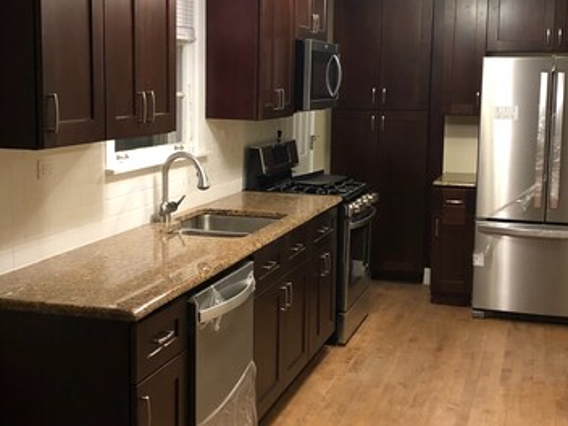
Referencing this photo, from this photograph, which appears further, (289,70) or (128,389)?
(289,70)

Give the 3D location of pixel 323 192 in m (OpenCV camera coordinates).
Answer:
(0.24, -0.12, 5.25)

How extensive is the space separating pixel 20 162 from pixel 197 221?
4.57 feet

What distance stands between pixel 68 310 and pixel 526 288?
13.0ft

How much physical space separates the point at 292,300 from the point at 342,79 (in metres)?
2.91

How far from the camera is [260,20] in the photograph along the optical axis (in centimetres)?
455

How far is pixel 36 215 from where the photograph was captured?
124 inches

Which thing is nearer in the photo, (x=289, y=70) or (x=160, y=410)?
(x=160, y=410)

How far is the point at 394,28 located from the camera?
21.6 feet

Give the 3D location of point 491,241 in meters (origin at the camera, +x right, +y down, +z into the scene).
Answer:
(1.39, 0.19, 5.86)

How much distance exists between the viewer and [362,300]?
18.7ft

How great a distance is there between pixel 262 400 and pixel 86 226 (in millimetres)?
1097

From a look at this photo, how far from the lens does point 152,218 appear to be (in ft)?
13.4

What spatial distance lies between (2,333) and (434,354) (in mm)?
3081

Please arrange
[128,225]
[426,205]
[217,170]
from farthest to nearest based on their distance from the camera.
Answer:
[426,205] > [217,170] > [128,225]

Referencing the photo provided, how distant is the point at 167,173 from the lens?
156 inches

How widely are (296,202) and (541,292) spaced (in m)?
2.04

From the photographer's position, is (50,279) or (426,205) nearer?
(50,279)

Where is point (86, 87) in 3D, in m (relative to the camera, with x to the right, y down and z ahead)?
(-0.64, -0.40, 2.81)

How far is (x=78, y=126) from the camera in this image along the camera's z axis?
278 centimetres

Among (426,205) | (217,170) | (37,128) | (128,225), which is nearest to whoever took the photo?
(37,128)

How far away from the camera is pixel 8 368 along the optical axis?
2.67 m

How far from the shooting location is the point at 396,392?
452 cm
